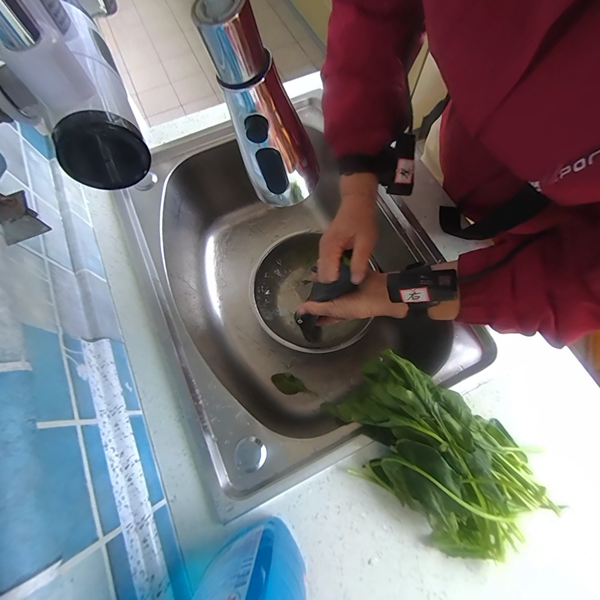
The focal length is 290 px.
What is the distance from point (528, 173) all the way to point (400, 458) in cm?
28.5

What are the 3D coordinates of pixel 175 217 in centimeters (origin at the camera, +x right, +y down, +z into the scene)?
(-22.1, -14.6, 51.5)

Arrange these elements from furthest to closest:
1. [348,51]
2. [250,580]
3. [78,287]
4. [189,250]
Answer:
[189,250] → [78,287] → [348,51] → [250,580]

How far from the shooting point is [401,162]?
14.06 inches

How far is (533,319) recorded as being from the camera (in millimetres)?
283

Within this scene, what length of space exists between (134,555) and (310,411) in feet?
1.00

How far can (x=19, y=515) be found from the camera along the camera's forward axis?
0.429 feet

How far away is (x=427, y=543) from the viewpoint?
314 mm

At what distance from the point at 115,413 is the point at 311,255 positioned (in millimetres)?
431

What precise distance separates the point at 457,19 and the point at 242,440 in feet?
1.38

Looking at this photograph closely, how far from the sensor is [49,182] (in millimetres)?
425

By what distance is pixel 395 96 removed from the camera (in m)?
0.34

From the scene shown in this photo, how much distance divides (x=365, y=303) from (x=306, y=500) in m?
0.24

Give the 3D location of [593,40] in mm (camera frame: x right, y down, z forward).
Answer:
(138, -123, 137)

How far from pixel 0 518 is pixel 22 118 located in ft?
0.93

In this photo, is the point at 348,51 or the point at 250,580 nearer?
the point at 250,580

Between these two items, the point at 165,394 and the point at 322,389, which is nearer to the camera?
the point at 165,394

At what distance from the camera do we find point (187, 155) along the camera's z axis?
1.653 ft

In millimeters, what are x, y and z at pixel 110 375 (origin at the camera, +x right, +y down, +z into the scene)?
(-221, 88, 339)

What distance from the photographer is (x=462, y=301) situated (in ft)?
1.06

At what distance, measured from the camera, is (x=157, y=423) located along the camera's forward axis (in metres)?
0.36

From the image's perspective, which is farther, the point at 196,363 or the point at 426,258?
the point at 426,258

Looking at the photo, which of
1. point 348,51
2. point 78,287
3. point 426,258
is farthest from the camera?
point 426,258
